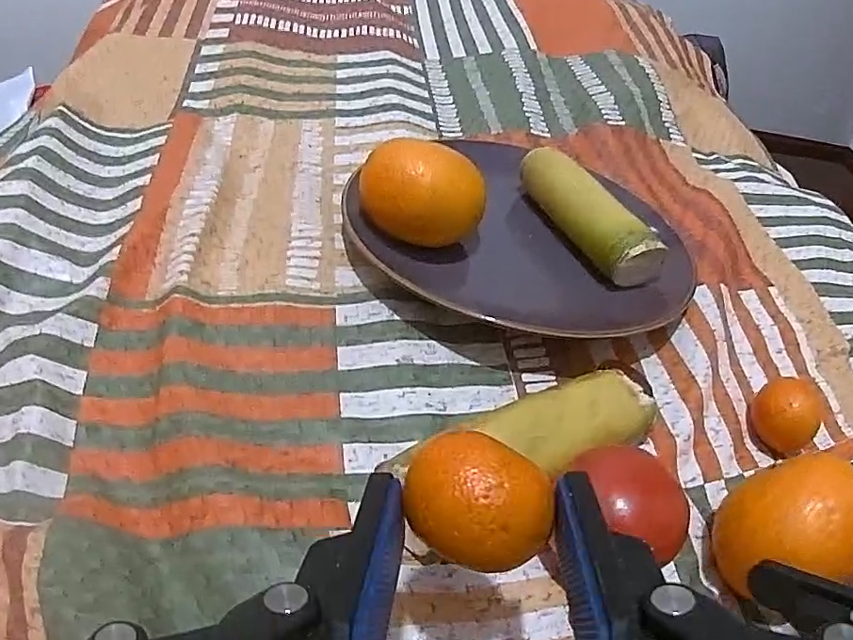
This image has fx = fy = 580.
[request] Estimate the width of the big orange at (478, 503): is it below 20 mm?
1: No
2: Yes
[reply] 1
[request] Look at the red tomato at (640, 499): is the big orange at (478, 503) to its left or its right in the photo?
1: left
2: right
[reply] 1
[request] From the big orange at (478, 503), in which camera directions and by how much does the dark purple plate at (515, 274) lie? Left/right, up/down, forward/back please.
1: right by 17 mm, down by 67 mm, forward by 182 mm
2: right by 17 mm, up by 67 mm, forward by 182 mm
[reply] 2
[request] Direction in the image for moving the red tomato at (640, 499) to the dark purple plate at (515, 274)? Pick up or down.
1: up
2: down
[reply] 1
[request] Versus the dark purple plate at (515, 274), is the red tomato at (640, 499) closer or farther in camera depth?
1: farther
2: closer
[reply] 2
